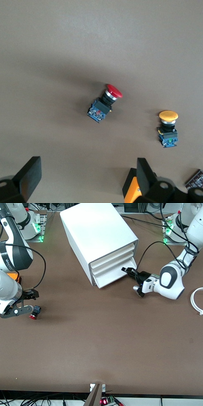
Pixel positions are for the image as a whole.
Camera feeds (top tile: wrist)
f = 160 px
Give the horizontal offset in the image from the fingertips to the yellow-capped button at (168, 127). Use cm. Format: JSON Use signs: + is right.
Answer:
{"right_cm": 16.2}
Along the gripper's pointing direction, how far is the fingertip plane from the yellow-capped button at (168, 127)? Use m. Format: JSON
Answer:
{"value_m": 0.197}
